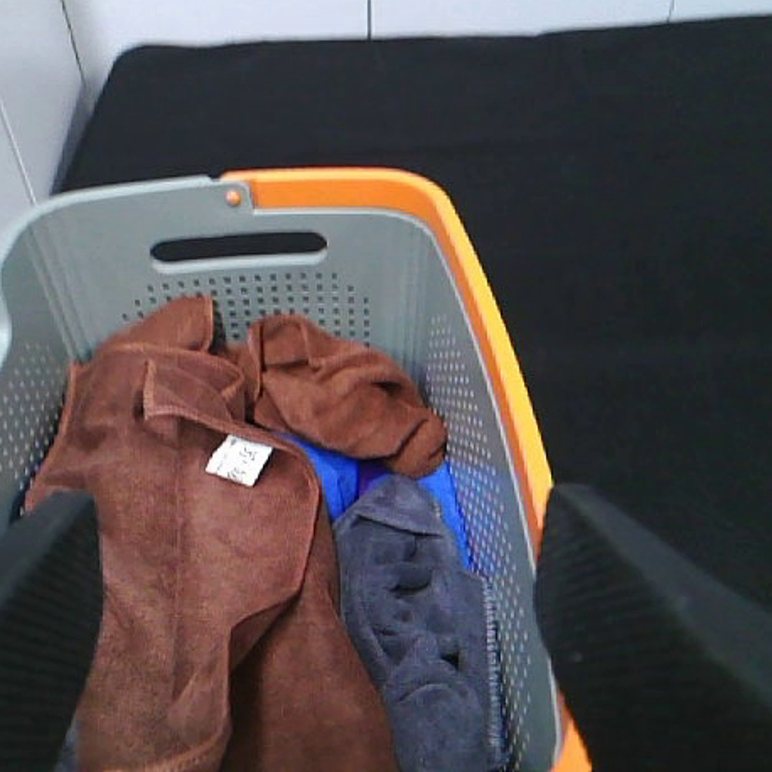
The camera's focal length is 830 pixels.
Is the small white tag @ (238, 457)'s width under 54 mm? Yes
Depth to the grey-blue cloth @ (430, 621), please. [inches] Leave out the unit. 16.2
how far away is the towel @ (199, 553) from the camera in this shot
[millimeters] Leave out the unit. 412
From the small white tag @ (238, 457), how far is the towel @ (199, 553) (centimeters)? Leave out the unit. 6.1
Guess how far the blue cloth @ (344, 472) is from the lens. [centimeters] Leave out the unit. 51.3
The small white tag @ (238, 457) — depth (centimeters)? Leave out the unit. 45.5
